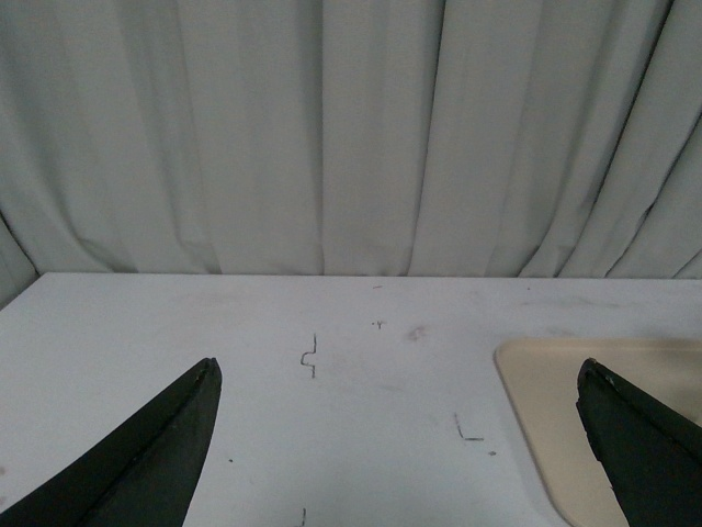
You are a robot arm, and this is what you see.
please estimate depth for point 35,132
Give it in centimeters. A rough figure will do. 49
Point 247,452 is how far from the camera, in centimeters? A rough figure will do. 37
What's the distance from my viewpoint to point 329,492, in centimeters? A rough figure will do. 34
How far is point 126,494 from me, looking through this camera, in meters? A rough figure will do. 0.07
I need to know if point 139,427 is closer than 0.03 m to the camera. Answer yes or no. No
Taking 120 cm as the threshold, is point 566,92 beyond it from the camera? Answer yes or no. No
